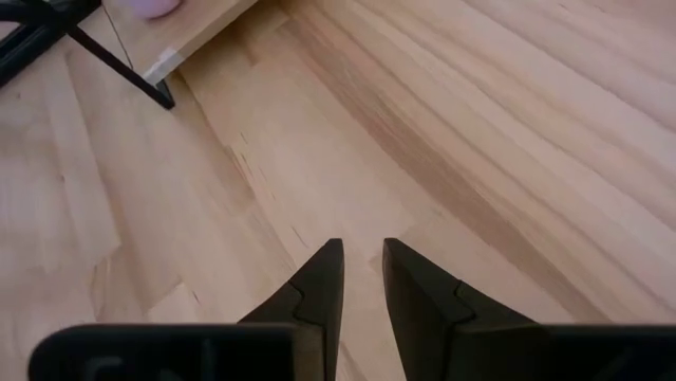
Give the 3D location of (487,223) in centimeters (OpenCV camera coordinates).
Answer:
(10.4, 2.1, 23.3)

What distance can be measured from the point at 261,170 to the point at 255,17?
0.20 metres

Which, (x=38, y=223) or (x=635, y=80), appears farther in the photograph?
(x=38, y=223)

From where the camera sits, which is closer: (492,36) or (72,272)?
(492,36)

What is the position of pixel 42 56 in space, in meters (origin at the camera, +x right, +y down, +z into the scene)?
(-0.443, -0.207, 0.515)

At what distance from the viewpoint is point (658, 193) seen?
0.21 meters

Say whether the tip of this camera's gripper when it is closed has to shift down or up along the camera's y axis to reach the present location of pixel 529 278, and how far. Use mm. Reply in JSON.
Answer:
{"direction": "down", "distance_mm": 35}

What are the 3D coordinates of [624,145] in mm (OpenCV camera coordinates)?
(192, -32, 224)

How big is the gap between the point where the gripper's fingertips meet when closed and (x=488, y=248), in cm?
15.1

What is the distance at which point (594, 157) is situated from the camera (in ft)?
0.74

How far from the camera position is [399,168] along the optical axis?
0.876ft

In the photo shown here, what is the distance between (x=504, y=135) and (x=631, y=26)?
125mm

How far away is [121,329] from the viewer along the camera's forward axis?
3.4 centimetres

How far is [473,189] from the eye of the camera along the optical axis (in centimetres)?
24.4

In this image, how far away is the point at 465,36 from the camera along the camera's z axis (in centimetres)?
29.2

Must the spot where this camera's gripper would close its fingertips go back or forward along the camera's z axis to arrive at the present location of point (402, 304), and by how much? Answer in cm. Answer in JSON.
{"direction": "back", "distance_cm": 2.1}

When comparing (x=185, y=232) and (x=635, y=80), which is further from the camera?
(x=185, y=232)

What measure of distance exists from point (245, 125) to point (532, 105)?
247 millimetres

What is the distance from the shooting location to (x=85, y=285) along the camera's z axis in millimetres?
326

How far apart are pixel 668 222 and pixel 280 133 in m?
0.28

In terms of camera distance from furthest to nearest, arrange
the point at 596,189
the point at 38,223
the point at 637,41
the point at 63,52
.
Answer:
the point at 63,52, the point at 38,223, the point at 637,41, the point at 596,189

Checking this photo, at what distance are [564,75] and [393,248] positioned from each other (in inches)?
9.54

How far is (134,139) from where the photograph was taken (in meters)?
0.38

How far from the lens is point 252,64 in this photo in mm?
361

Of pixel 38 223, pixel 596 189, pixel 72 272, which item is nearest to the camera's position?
pixel 596 189

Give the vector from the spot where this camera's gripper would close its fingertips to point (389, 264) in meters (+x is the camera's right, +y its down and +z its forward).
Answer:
(0.005, 0.002, -0.008)

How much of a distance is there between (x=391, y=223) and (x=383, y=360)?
0.09m
